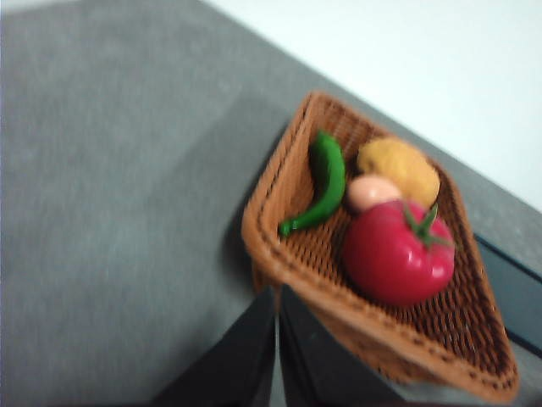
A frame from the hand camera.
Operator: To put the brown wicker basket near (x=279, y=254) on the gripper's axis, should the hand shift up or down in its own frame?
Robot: To aim directly at the brown wicker basket near (x=279, y=254), the end effector must shift, in its own frame, down.
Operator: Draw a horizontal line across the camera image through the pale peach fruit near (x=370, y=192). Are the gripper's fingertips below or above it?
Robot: In the camera image, the gripper's fingertips are below the pale peach fruit near (x=370, y=192).
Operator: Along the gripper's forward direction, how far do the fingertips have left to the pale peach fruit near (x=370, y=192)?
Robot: The pale peach fruit near (x=370, y=192): 0.235 metres.
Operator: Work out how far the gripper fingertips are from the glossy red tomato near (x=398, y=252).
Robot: Estimated at 0.164 metres.
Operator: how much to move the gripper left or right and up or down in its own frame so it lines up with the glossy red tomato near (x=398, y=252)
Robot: In the tool frame, pointing the fingers straight at the glossy red tomato near (x=398, y=252) calls for a shift of 0.082 metres to the right and 0.053 metres down.
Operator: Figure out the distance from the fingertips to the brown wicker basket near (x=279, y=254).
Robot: The fingertips are 0.087 metres from the brown wicker basket near (x=279, y=254).
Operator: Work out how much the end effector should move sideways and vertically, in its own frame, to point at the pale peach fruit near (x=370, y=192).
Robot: To line the gripper up with the pale peach fruit near (x=370, y=192) in its own frame, it should move 0.086 metres to the right and 0.044 metres down.
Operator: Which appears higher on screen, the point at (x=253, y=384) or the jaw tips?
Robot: In the shot, the jaw tips appear higher than the point at (x=253, y=384).
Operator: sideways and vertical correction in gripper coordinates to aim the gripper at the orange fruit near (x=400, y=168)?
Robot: Aligning the claw with the orange fruit near (x=400, y=168) in the gripper frame takes 0.123 metres to the right and 0.031 metres down.
